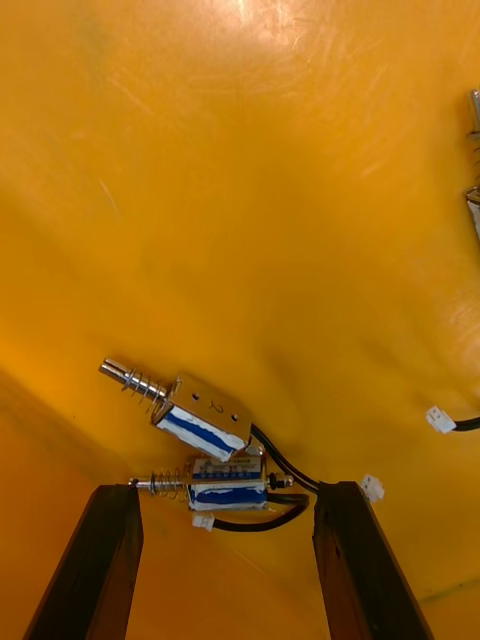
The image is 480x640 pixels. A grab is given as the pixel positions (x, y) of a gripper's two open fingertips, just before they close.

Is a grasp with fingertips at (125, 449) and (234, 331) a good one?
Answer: Yes

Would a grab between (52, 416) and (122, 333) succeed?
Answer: No

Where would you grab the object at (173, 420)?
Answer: [[149, 433], [205, 357]]

